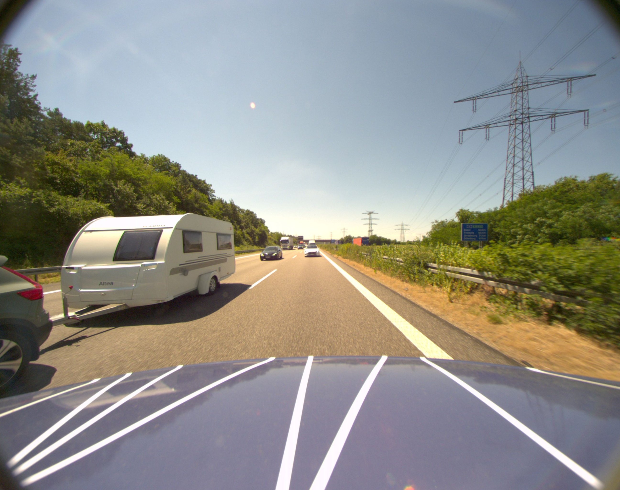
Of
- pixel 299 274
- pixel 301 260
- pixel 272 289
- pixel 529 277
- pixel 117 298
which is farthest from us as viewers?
pixel 301 260

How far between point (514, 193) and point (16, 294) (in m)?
66.8

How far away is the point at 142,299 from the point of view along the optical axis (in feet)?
15.4

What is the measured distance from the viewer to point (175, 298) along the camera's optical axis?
200 inches

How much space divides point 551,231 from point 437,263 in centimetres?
2919

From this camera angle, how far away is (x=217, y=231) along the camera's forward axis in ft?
24.6

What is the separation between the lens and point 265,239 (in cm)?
7735

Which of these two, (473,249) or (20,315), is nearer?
(20,315)

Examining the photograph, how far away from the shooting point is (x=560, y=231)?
78.5ft

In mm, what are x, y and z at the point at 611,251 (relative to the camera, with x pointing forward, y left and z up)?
(18677, -25805, -363)

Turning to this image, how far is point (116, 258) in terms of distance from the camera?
5036 millimetres

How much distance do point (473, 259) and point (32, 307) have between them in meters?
8.38

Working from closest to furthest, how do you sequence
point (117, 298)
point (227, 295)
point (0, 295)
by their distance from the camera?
1. point (0, 295)
2. point (117, 298)
3. point (227, 295)

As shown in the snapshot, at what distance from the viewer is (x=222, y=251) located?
8.13 m

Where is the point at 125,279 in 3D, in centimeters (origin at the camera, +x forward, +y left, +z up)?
(476, 405, -70)

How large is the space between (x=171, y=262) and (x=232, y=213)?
5769cm

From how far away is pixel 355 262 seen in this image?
17.3m

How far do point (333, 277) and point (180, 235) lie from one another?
7006 millimetres

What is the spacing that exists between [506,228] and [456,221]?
19.9m

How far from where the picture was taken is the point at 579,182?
35216mm

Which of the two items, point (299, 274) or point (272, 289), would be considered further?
point (299, 274)

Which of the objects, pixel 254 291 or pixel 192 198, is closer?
pixel 254 291

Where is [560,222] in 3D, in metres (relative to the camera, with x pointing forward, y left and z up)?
(23.36, -26.69, 2.72)
